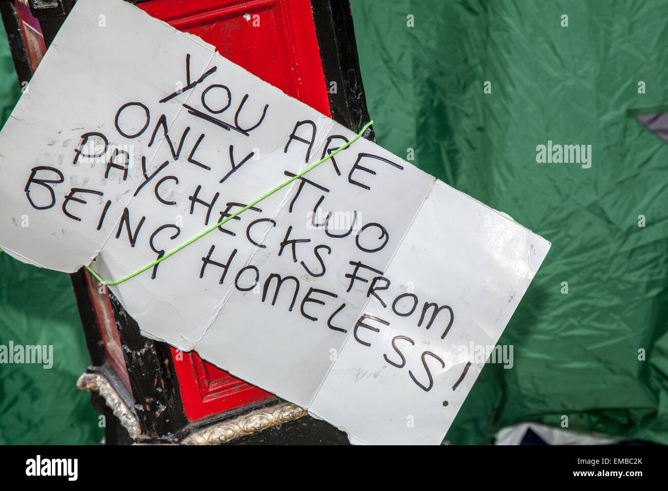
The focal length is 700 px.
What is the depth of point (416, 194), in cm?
75.9
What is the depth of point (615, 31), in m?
1.017
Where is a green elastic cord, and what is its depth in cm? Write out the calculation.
Pixel: (232, 215)
Edge pixels: (101, 283), (372, 123)
Size in pixels = √((372 - 101)² + (283 - 123)²) = 315 px
Actual size ≈ 33.7 cm
Depth = focal length · actual size / size in pixels = 700 · 33.7 / 315 = 74.9 cm
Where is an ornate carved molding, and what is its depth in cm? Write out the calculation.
Pixel: (245, 425)
Edge pixels: (181, 442), (304, 409)
Size in pixels = √((304 - 181)² + (442 - 409)²) = 127 px
Actual size ≈ 16.0 cm
Depth = focal length · actual size / size in pixels = 700 · 16.0 / 127 = 88.2 cm
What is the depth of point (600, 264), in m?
1.089
